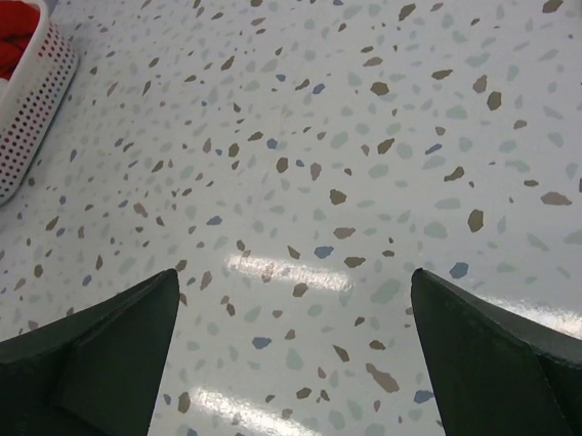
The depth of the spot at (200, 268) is 431 mm.
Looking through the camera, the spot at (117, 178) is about 538 mm away.
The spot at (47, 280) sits 520 mm from the camera.
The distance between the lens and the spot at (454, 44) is 408 mm.
